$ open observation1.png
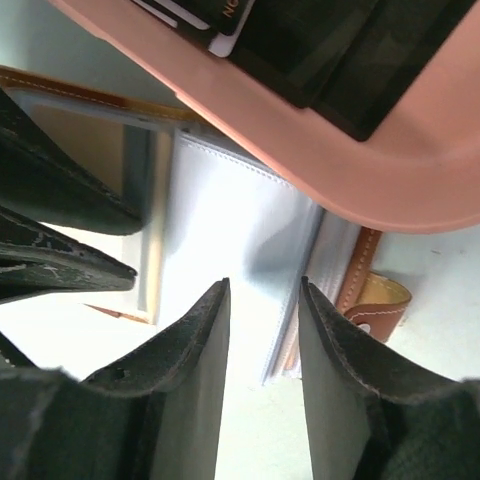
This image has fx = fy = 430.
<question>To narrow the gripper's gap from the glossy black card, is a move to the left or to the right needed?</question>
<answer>right</answer>
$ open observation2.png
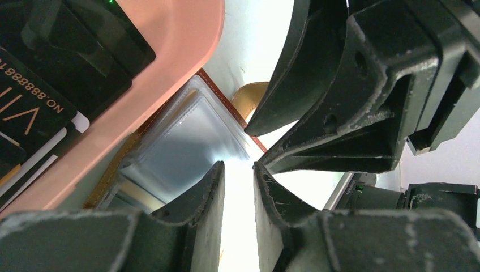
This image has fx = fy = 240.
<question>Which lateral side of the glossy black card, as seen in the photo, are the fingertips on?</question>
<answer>right</answer>
